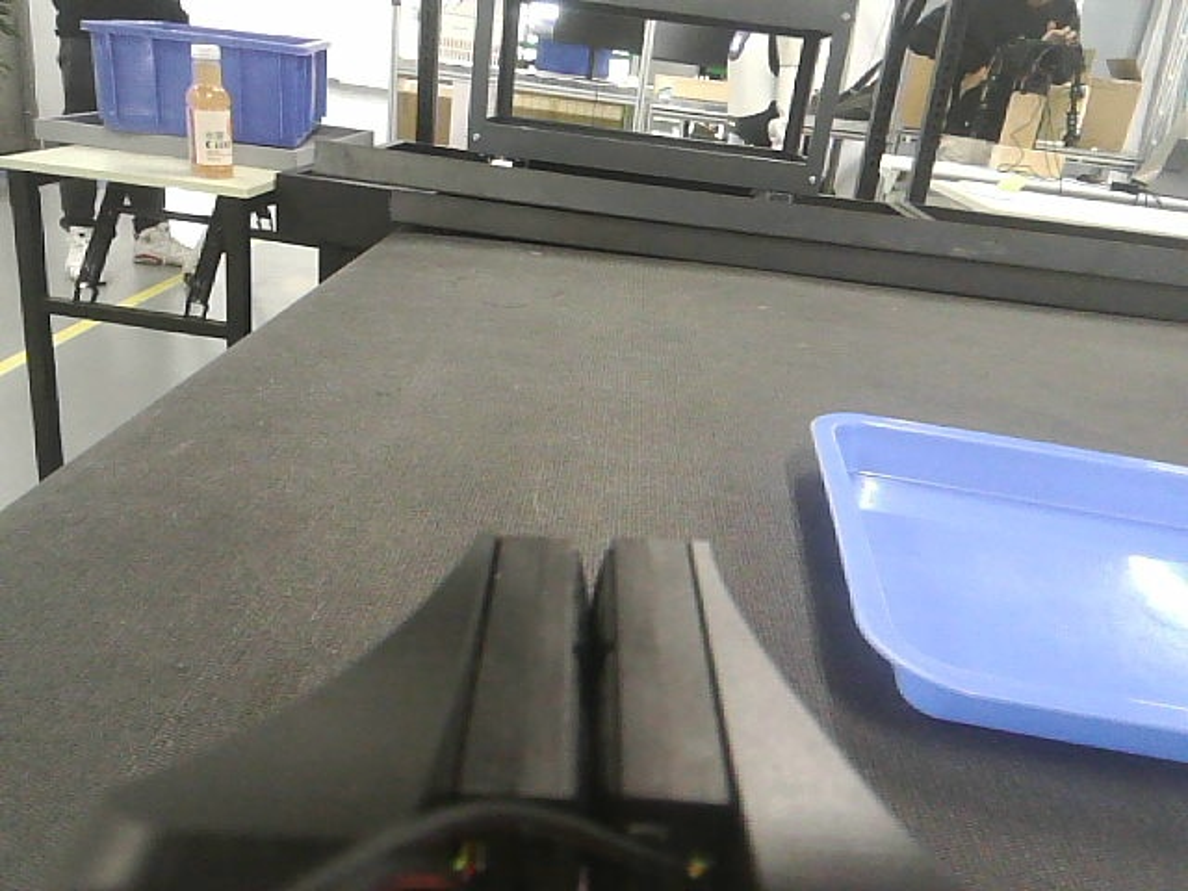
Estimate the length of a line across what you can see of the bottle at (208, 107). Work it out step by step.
Physical size ≈ 18.0 cm
Edge pixels: (206, 44), (212, 176)
Size in the image = √((212 − 206)² + (176 − 44)²) = 132 px
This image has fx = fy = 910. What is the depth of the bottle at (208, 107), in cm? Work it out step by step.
Distance from the camera = focal length × physical size / size in the image = 910 × 18.0 / 132 = 124.1 cm
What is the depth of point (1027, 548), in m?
0.470
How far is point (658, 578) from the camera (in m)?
0.105
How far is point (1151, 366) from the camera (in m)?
0.817
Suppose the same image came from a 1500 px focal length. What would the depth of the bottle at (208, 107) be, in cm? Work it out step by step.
Distance from the camera = focal length × physical size / size in the image = 1500 × 18.0 / 132 = 204.5 cm
